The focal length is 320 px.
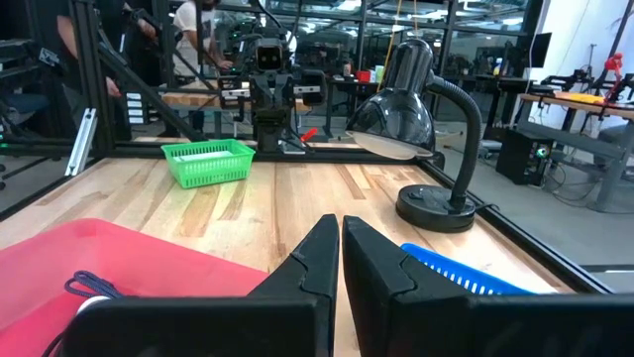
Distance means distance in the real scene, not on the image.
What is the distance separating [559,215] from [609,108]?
35.69 inches

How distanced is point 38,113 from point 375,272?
146.89 inches

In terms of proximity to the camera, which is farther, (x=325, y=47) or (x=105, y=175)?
(x=325, y=47)

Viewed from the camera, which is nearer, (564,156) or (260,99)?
(260,99)

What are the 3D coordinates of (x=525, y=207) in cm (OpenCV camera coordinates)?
(176.0, 26.6, 267.3)

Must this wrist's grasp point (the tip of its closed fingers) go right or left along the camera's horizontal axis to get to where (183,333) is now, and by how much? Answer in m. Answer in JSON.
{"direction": "left", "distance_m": 0.025}

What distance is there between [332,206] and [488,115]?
4254 mm

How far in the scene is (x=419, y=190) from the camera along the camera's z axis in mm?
568

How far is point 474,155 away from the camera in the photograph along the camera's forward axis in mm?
501

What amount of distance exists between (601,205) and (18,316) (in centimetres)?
359.9

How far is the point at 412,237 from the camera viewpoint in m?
0.473

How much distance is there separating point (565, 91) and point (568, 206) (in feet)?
4.234

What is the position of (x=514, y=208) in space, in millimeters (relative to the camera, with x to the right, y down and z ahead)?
(1646, 270, 2637)

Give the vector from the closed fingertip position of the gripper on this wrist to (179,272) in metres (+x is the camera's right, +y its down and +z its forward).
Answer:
(-0.138, 0.072, 0.194)

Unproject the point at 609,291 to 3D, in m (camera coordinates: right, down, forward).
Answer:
(0.329, 0.128, 0.356)

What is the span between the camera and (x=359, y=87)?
3.774 metres

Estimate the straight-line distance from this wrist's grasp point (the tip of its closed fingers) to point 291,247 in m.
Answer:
0.330

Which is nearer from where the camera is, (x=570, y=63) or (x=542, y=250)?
(x=542, y=250)

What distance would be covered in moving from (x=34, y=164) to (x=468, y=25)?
16.884 feet

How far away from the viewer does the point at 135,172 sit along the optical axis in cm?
64.3

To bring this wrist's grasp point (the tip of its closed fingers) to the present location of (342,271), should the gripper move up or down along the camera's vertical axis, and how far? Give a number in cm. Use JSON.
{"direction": "down", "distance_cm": 9.2}

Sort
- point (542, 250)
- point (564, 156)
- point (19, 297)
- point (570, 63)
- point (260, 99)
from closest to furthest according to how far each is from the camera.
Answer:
point (19, 297) → point (542, 250) → point (260, 99) → point (564, 156) → point (570, 63)

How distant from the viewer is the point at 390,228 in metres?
0.495

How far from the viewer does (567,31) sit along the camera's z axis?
4.099 meters

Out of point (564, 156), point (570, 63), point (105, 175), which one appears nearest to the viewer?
point (105, 175)

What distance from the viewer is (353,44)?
4.371 meters

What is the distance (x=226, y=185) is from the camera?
608mm
